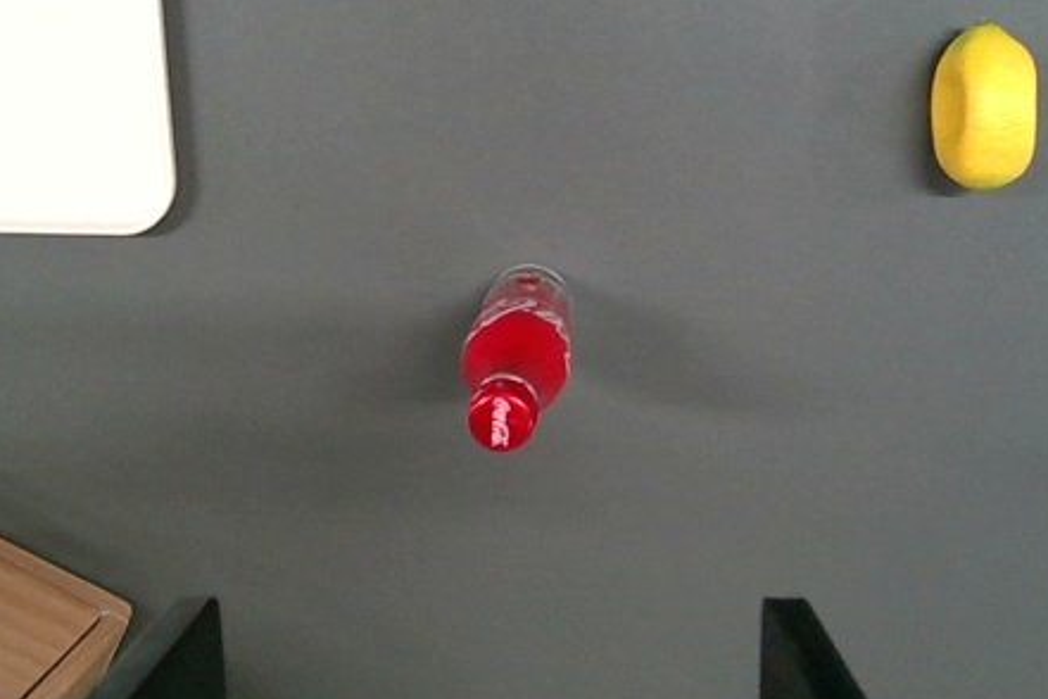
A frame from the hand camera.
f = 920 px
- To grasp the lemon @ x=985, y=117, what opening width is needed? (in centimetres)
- 5.1 centimetres
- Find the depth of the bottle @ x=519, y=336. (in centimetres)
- 42.7 centimetres
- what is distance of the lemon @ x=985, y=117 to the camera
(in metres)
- 0.469 metres
